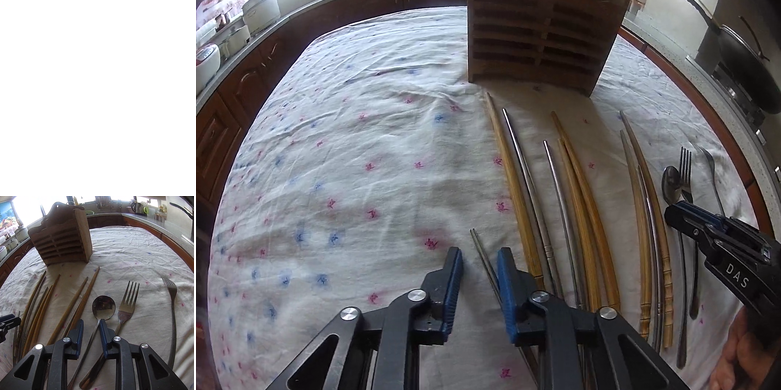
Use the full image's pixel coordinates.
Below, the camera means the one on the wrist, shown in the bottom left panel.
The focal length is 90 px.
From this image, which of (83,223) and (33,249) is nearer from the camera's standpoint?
(83,223)

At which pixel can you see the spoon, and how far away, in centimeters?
(103, 307), 13.2 centimeters

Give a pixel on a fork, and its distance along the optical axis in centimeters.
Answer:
[128,303], 13.9 centimeters

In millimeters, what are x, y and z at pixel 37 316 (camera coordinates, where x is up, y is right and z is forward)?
(-43, -110, 141)

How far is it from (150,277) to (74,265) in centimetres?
18.4

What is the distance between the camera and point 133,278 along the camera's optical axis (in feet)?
0.557

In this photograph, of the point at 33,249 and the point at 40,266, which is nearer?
the point at 40,266

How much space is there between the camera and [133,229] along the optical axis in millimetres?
387

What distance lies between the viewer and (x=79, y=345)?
72 millimetres

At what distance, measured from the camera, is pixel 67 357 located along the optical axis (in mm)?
60

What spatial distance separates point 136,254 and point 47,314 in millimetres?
258

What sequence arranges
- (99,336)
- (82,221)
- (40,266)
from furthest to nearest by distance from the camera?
(40,266) → (82,221) → (99,336)

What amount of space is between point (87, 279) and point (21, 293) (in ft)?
0.635

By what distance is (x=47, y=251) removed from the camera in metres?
0.206

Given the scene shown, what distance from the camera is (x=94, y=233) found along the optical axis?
0.374 metres

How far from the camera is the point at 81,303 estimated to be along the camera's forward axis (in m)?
0.149

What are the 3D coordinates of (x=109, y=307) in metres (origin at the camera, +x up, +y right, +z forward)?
(-0.020, 0.018, 0.130)

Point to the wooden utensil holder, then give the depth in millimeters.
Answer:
(65, 241), 179 millimeters

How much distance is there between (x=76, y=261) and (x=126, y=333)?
8.22 inches

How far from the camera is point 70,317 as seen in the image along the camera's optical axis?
13.7 centimetres
